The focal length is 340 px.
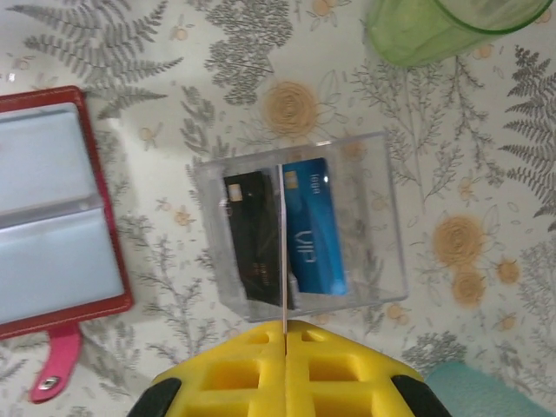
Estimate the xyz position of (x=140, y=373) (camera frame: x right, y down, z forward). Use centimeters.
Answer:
(-10.4, 12.3, 25.0)

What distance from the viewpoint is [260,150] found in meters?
0.25

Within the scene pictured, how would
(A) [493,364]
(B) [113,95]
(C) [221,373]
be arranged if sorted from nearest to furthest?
(C) [221,373] → (B) [113,95] → (A) [493,364]

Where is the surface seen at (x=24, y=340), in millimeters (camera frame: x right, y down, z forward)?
(-180, 94, 237)

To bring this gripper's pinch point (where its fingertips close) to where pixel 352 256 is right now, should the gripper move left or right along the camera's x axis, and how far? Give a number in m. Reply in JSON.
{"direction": "right", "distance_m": 0.055}

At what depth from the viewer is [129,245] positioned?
0.791 ft

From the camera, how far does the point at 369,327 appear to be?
273 millimetres

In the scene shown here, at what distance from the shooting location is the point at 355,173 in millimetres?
260

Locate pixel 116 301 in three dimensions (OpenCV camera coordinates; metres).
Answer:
(-0.115, 0.065, 0.237)

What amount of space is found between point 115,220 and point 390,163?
0.682 ft

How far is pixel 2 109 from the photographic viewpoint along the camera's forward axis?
21.6 cm

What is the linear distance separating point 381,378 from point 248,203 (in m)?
0.16

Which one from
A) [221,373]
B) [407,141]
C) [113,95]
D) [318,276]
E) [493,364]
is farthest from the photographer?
[493,364]

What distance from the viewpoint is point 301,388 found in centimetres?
5.9

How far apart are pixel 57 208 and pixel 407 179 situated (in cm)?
25.3

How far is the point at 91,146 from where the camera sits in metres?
0.23

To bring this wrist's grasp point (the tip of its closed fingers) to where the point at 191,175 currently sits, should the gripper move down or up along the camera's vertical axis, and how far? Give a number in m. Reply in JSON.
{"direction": "up", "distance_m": 0.059}

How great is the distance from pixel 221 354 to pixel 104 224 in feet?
0.64

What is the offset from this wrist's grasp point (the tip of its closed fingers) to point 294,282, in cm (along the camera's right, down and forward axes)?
(0.8, 1.3, 12.7)

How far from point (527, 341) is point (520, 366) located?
2.3 cm

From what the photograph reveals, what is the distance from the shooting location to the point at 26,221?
223mm

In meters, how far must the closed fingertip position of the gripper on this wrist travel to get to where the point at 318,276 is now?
0.12

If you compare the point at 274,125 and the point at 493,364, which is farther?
the point at 493,364

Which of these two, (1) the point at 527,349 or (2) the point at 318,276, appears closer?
(2) the point at 318,276

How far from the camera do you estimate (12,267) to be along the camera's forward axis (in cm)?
22.3

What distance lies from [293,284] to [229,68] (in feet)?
0.51

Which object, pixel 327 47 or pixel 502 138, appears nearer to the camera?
pixel 327 47
